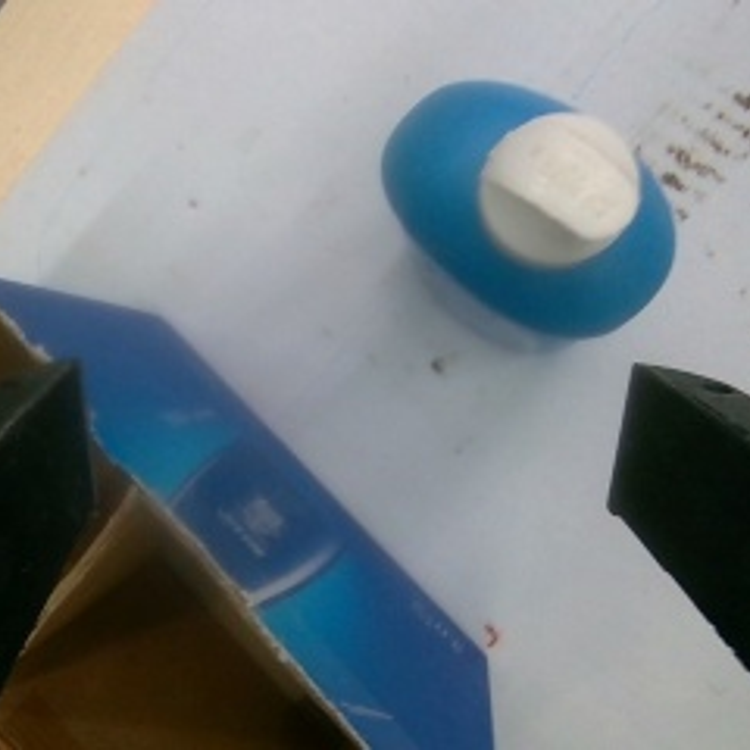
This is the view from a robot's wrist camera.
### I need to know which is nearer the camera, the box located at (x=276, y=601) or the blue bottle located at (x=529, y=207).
the blue bottle

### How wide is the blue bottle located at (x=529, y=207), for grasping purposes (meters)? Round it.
approximately 0.05 m

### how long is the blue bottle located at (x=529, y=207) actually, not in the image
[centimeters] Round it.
approximately 8 cm

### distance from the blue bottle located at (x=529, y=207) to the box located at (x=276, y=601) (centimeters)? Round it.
approximately 14 cm

